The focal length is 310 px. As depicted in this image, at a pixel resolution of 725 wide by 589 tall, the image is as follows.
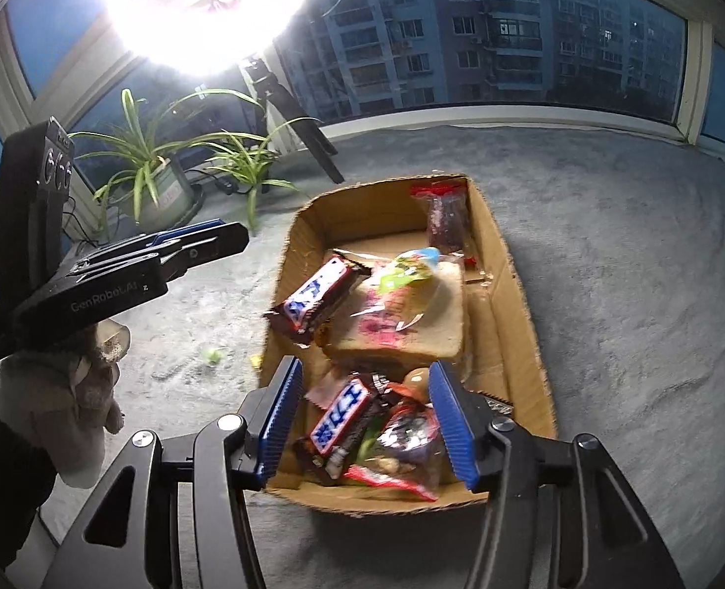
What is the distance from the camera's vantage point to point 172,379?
27.8cm

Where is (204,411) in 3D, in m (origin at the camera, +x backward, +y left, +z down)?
(-0.248, 0.151, 0.113)

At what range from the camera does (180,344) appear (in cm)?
30.3

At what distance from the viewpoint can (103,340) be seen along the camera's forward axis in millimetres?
105

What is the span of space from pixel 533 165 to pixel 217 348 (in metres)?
0.454

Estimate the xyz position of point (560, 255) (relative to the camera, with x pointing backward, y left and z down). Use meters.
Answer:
(-0.256, -0.198, -0.038)

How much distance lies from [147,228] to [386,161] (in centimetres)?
41.8

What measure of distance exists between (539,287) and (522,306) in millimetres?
94

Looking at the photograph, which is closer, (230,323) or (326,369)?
(326,369)

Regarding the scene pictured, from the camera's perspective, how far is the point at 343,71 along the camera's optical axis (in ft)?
1.394

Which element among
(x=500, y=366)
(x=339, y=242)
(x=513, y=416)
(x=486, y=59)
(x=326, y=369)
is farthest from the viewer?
(x=486, y=59)

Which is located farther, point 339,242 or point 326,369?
point 339,242

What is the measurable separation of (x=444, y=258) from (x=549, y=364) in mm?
122

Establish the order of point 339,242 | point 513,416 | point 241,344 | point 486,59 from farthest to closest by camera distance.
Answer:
point 486,59 > point 339,242 > point 241,344 > point 513,416

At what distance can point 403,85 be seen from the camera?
451 mm

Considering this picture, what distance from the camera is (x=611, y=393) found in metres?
0.171

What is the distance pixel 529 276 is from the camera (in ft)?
0.828

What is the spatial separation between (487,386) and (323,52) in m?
0.537

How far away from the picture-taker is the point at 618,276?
0.223 metres

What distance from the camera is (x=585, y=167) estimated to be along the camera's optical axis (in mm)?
322

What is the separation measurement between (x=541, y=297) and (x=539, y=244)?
0.216 ft

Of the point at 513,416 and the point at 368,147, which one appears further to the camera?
the point at 368,147

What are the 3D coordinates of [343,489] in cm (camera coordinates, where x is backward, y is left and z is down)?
(-17.4, 1.3, 13.1)
